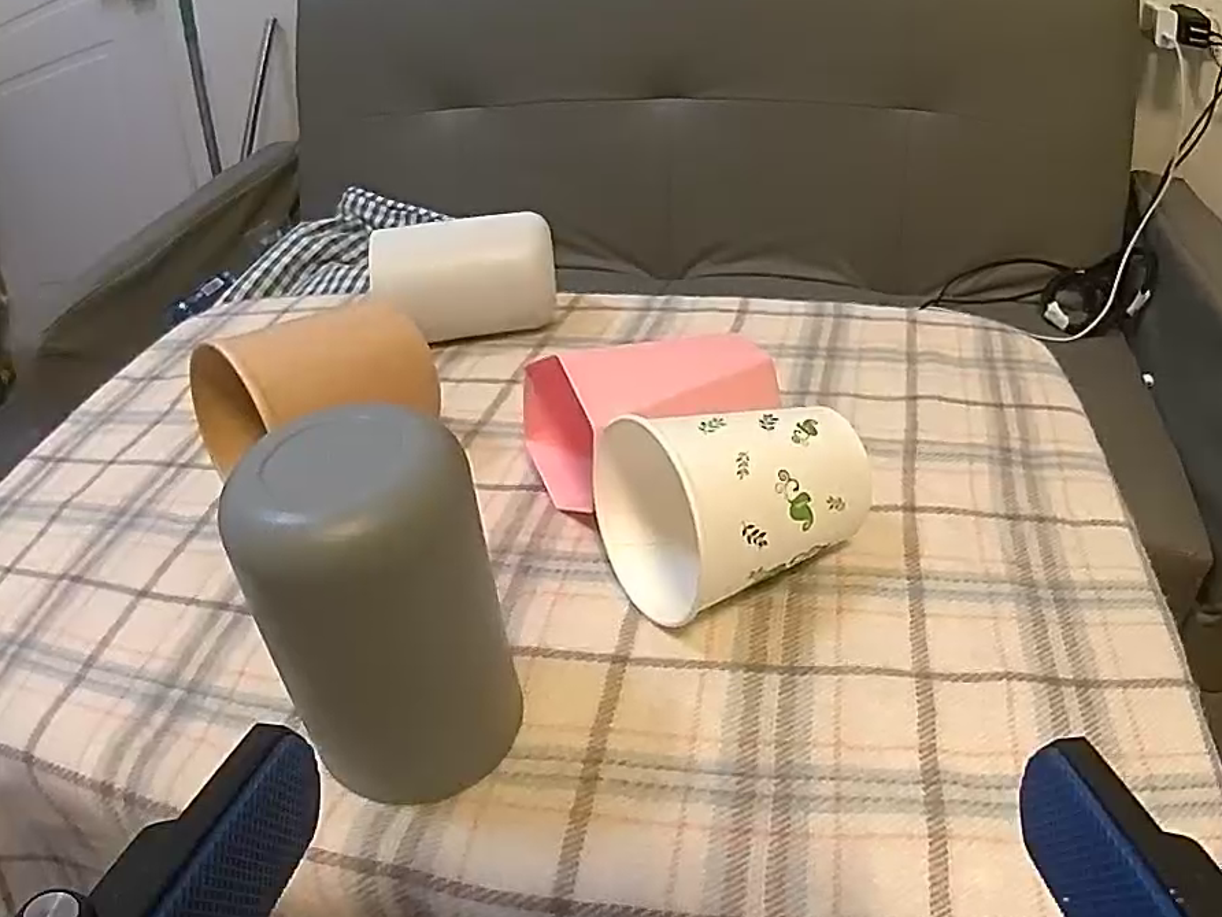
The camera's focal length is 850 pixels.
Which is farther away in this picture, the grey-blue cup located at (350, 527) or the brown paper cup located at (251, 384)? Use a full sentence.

Out of the grey-blue cup located at (350, 527) and the brown paper cup located at (251, 384), the one further from the camera is the brown paper cup.

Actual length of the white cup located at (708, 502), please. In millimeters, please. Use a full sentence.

At its longest, the white cup located at (708, 502) measures roughly 99 mm.

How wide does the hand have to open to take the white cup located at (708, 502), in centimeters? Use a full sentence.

The width across the white cup located at (708, 502) works out to 5.8 cm.

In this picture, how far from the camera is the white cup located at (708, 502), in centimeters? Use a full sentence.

Measured from the camera, the white cup located at (708, 502) is 25.6 cm away.

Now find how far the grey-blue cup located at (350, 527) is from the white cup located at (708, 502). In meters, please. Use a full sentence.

The vector from the white cup located at (708, 502) to the grey-blue cup located at (350, 527) has a length of 0.112 m.

